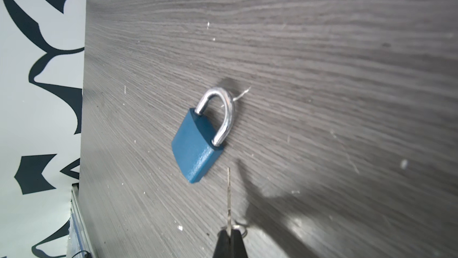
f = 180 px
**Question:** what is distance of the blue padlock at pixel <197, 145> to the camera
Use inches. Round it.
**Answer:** 5 inches

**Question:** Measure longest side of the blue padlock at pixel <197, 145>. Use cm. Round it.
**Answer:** 6 centimeters

